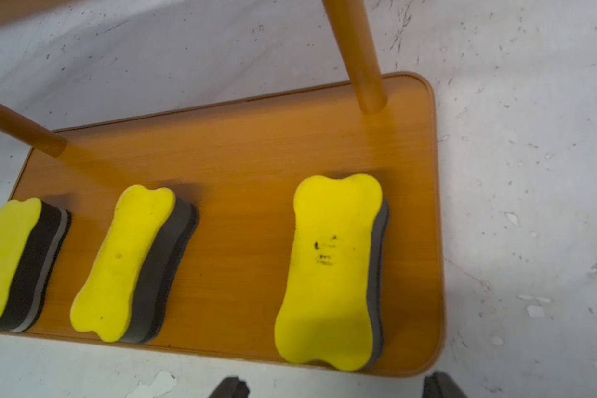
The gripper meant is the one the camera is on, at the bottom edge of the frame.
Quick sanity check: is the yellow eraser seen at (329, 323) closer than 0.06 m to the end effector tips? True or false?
true
